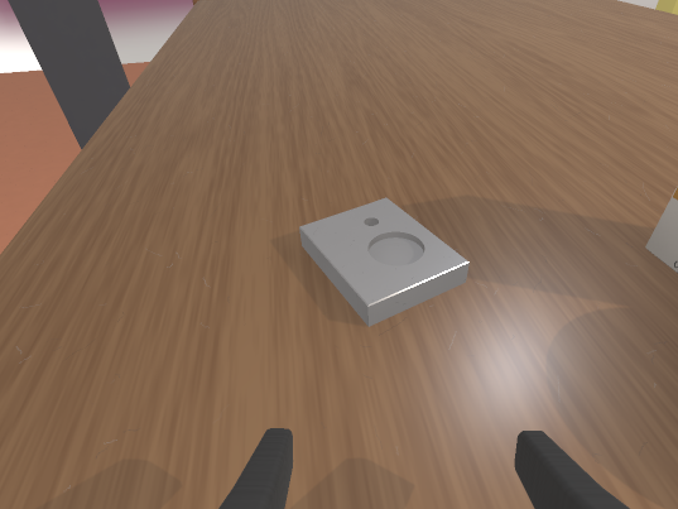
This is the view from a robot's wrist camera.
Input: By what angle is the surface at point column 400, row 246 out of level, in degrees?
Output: roughly 0 degrees
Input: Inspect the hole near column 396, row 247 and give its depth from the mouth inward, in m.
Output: roughly 0.004m
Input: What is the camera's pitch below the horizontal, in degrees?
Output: roughly 37 degrees
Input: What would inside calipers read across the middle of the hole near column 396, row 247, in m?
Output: roughly 0.027m
